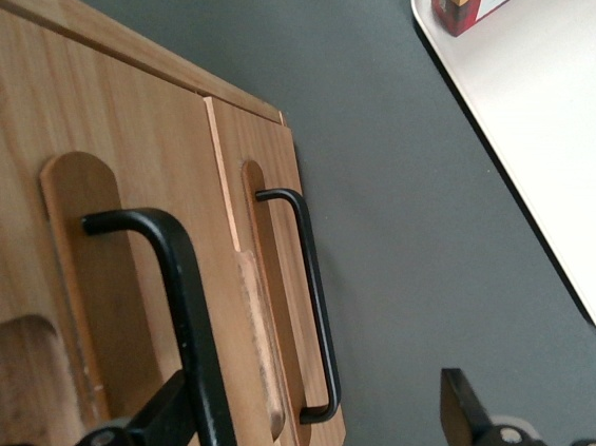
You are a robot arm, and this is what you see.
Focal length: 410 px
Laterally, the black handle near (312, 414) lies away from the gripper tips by 1.2 centimeters left.
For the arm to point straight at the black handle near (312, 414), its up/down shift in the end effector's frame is 9.1 centimeters down.
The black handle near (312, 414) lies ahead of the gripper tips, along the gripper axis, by 12.4 centimeters.
